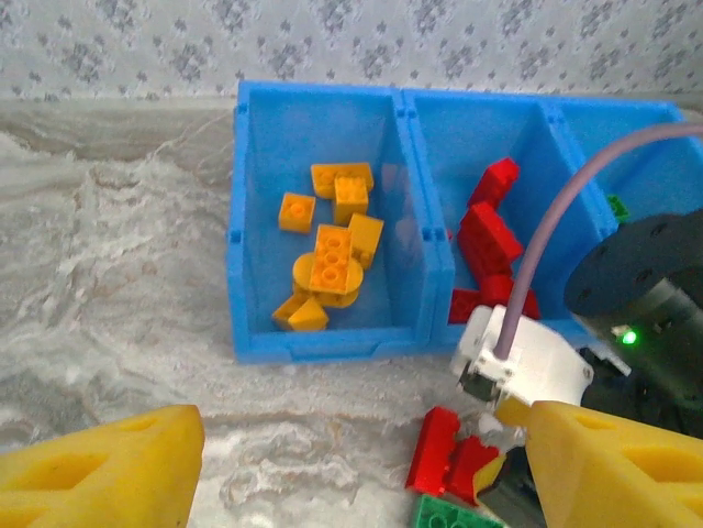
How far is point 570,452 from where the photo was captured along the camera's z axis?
74mm

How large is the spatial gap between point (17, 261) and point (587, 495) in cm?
48.2

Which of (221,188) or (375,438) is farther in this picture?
(221,188)

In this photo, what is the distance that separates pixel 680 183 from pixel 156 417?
0.533 meters

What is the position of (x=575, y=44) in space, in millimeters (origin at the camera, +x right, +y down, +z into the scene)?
(303, -305, 591)

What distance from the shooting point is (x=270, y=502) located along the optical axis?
0.324 metres

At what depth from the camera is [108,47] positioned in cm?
48.1

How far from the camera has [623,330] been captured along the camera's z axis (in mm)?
164

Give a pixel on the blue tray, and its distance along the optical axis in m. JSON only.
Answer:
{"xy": [330, 343], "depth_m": 0.334}

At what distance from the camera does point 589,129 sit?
46.0cm

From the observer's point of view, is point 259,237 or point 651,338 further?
point 259,237

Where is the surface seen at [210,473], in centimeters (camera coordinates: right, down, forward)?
(-11.2, 16.0, 32.8)

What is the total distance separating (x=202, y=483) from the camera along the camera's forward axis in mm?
324

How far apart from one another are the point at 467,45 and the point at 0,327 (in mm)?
598

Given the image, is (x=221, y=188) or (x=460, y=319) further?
(x=221, y=188)

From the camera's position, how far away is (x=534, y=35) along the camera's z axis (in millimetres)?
568

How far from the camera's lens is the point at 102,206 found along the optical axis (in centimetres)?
43.7

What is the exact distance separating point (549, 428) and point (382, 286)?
0.346m
